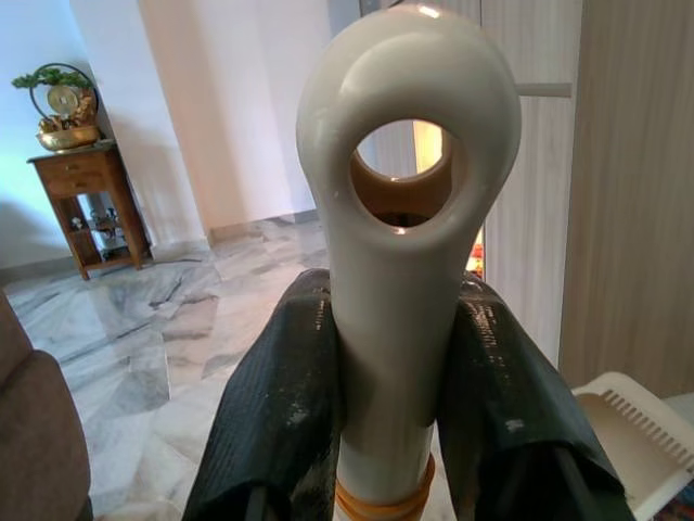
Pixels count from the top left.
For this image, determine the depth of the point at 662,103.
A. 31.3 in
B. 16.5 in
A
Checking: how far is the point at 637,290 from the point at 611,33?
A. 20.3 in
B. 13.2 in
A
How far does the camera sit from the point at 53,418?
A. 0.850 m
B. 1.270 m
A
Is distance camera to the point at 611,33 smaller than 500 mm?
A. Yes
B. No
B
